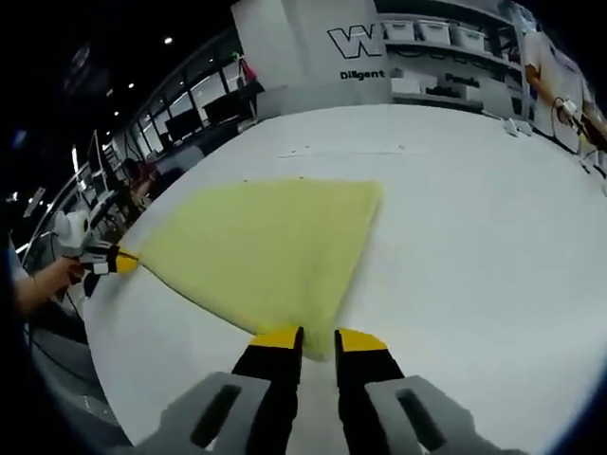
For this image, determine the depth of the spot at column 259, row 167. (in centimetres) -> ~39.5 centimetres
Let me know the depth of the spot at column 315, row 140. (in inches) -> ~17.5 inches
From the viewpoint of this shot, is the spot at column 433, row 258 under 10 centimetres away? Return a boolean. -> false
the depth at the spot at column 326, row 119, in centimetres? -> ~61.2 centimetres
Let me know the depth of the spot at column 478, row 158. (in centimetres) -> ~25.9 centimetres
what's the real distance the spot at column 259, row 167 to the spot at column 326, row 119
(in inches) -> ~14.8 inches
